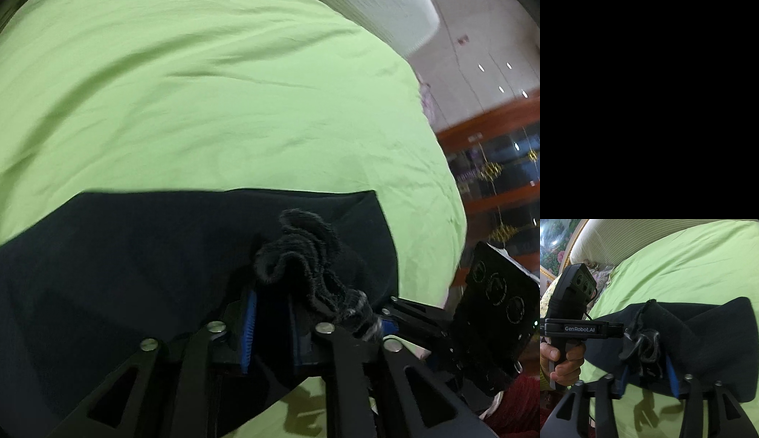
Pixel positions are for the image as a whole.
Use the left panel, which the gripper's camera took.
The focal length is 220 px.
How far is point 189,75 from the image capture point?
6.38 inches

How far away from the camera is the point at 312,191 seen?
19.9 cm

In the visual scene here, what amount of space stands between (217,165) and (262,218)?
5.5 cm

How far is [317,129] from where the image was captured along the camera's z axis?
23.9 centimetres

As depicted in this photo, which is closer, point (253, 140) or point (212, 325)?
point (212, 325)

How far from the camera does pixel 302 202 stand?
173mm

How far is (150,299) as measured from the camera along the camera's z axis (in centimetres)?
11.0

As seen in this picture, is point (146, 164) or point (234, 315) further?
point (146, 164)

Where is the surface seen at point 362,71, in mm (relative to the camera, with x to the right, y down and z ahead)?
(190, -307, 355)

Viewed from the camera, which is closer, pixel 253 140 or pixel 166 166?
pixel 166 166

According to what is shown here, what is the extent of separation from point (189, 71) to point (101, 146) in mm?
107

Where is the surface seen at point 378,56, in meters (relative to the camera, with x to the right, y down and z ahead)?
(0.296, -0.454, 0.435)

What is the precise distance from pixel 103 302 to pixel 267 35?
1.105 feet

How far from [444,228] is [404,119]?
282mm

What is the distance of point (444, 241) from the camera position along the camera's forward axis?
402 millimetres

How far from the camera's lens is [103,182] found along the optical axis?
11.7 cm

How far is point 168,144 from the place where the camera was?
5.78 inches
